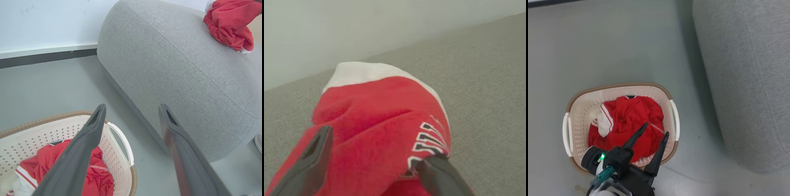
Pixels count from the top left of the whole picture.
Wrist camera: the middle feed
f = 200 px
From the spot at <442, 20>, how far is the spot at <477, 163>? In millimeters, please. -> 502mm.
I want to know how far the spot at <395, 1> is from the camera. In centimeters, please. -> 50.3cm.
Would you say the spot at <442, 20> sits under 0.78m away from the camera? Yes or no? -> Yes.
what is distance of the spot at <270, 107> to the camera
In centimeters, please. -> 25.1cm.
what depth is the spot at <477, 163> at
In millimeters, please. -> 185mm.
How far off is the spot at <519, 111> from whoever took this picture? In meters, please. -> 0.238m.
